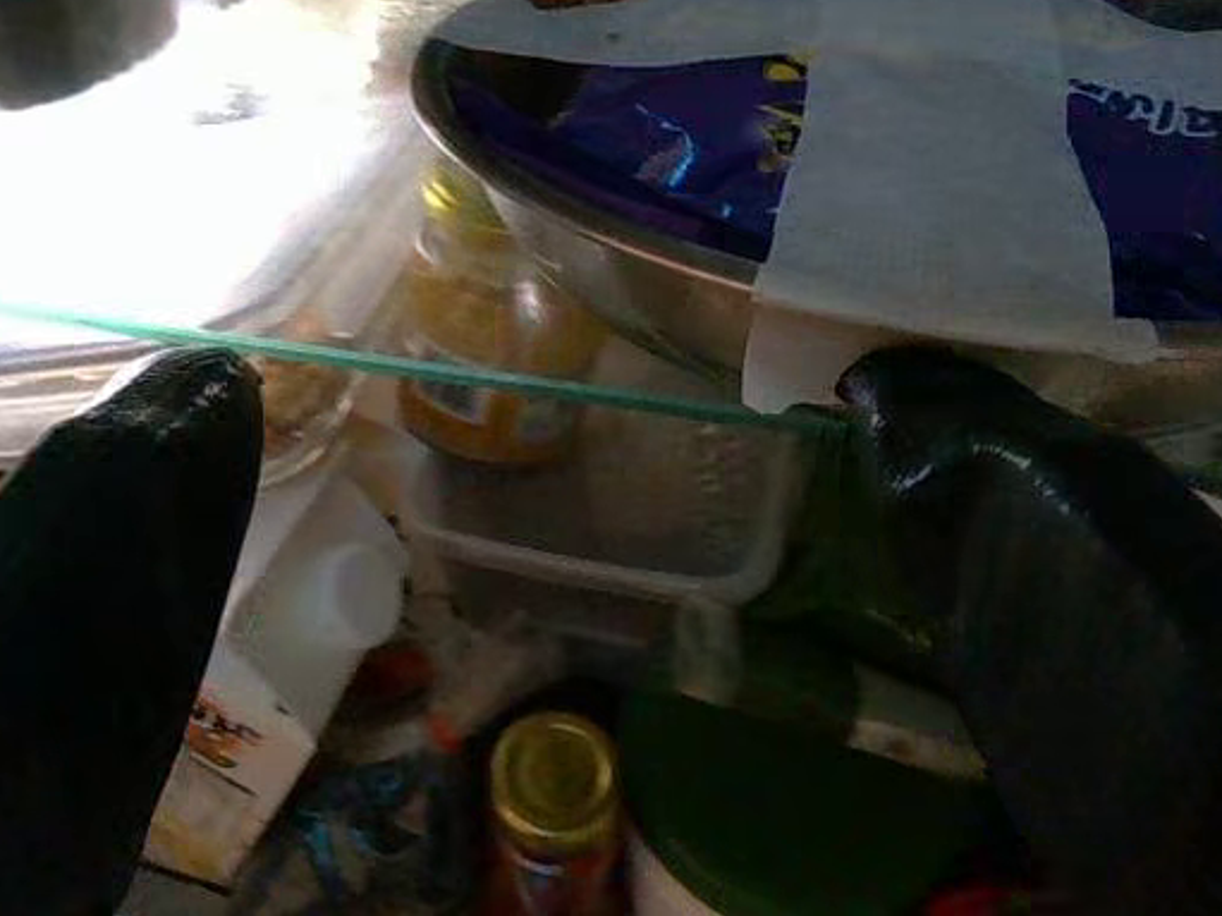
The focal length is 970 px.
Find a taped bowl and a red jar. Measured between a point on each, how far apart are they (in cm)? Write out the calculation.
Taped bowl: pixel (854, 159), depth ≈ 11.6 cm
Red jar: pixel (548, 826), depth ≈ 26.0 cm
Difference across the image ≈ 15.6 cm
Depth difference = 26.0 - 11.6 = 14.4 cm
Total distance = √(difference across the image² + depth difference²) = √(15.6² + 14.4²) = 21.2 cm
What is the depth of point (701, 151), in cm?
12.5
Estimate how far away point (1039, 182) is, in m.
0.110
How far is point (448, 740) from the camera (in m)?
0.293
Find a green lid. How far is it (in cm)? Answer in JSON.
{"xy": [783, 876], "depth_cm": 26.2}
